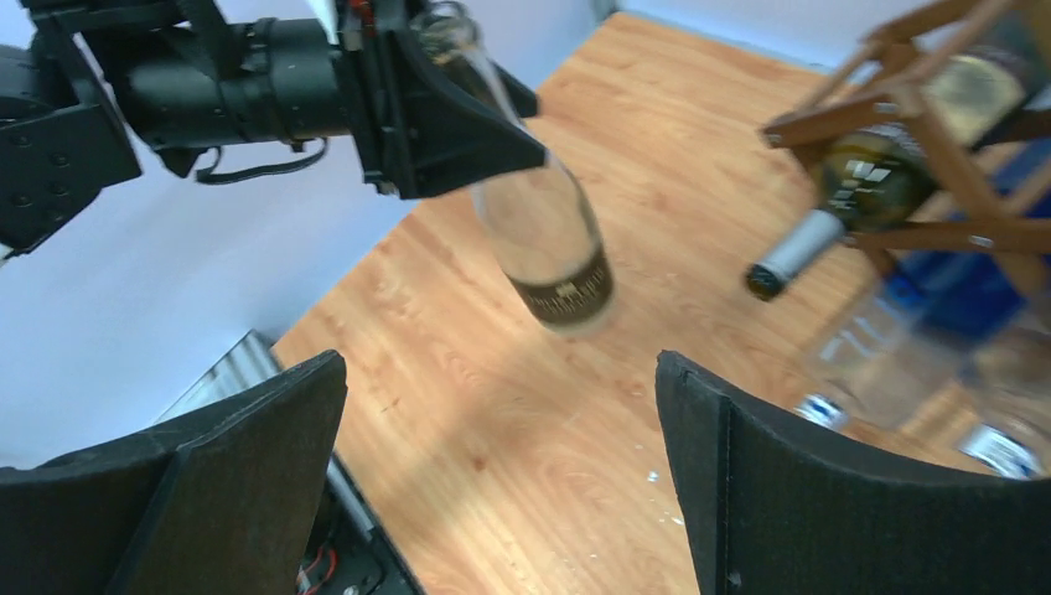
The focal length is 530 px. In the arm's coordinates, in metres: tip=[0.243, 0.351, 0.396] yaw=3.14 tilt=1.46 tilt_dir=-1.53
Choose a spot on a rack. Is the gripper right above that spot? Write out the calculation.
Rack: pixel (888, 99)
Going straight down, the gripper lands at: (662, 550)
Offset right in the image ≈ 0.188 m
Offset up in the image ≈ 0.199 m
Image right, in the arm's axes = (cos(yaw), sin(yaw)) = (cos(3.14), sin(3.14)) = (-1.000, 0.002)
Image up, in the arm's axes = (-sin(yaw), cos(yaw)) = (-0.002, -1.000)
Move = offset right * image right + offset up * image up = 0.188 * (-1.000, 0.002) + 0.199 * (-0.002, -1.000) = (-0.188, -0.199) m
Goal = tip + move = (0.243, 0.351) + (-0.188, -0.199) = (0.055, 0.152) m
Length of the move = sqrt((-0.188)^2 + (-0.199)^2) = 0.274 m
Lined up (within 0.02 m)? 0.274 >= 0.02, so no
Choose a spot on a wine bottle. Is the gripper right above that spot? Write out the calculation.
Wine bottle: pixel (874, 179)
Going straight down, the gripper lands at: (662, 550)
Offset right in the image ≈ 0.189 m
Offset up in the image ≈ 0.193 m
Image right, in the arm's axes = (cos(yaw), sin(yaw)) = (cos(3.14), sin(3.14)) = (-1.000, 0.002)
Image up, in the arm's axes = (-sin(yaw), cos(yaw)) = (-0.002, -1.000)
Move = offset right * image right + offset up * image up = 0.189 * (-1.000, 0.002) + 0.193 * (-0.002, -1.000) = (-0.189, -0.193) m
Goal = tip + move = (0.243, 0.351) + (-0.189, -0.193) = (0.054, 0.158) m
Length of the move = sqrt((-0.189)^2 + (-0.193)^2) = 0.270 m
Lined up (within 0.02 m)? 0.270 >= 0.02, so no
